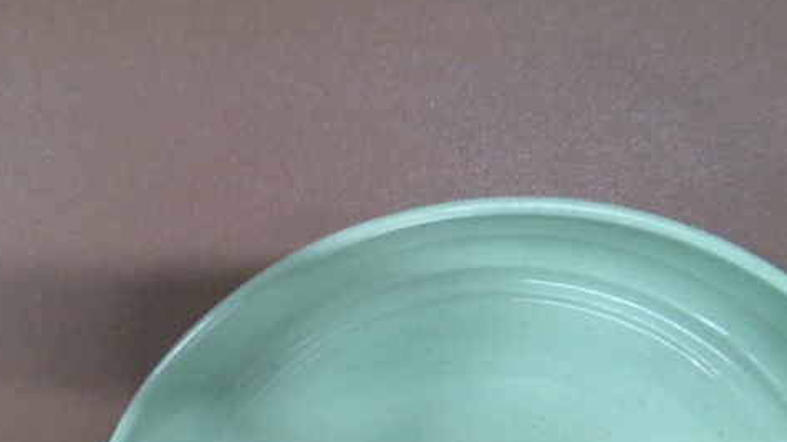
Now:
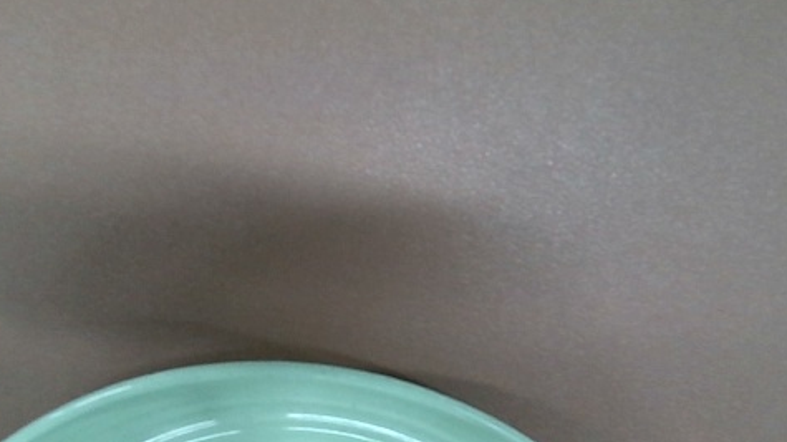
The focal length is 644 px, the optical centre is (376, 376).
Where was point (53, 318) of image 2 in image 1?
[208, 233]
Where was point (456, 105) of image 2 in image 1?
out of view
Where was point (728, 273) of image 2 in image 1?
out of view
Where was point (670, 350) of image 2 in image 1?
out of view
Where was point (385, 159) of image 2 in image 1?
[522, 13]
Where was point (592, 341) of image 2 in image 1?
[763, 168]
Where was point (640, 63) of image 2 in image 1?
out of view
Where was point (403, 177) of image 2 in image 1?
[543, 28]
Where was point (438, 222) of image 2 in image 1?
[584, 68]
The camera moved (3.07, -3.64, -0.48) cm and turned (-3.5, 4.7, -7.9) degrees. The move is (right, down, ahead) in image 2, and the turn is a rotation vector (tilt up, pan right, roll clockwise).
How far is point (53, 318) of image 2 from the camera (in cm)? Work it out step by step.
Same point in image 1: (208, 233)
Lens distortion: small
Without the rotation = (208, 233) rotated by (3.5, -4.7, 7.9) degrees = (172, 161)
Shift in y = 161 − 318 = -157 px
Pixels from centre = 161 − 376 = -215 px
Depth = (focal length × move down − pixels from centre × move ahead) / shift = (644 × (-3.64) − (-215) × (-0.48)) / (-157) = (-2344.16 − 103.2) / (-157) = -2447.36 / (-157) = 15.6 cm
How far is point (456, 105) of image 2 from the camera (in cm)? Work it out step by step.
Same point in image 1: out of view, so can't triangulate
Depth ≈ 14.2 cm
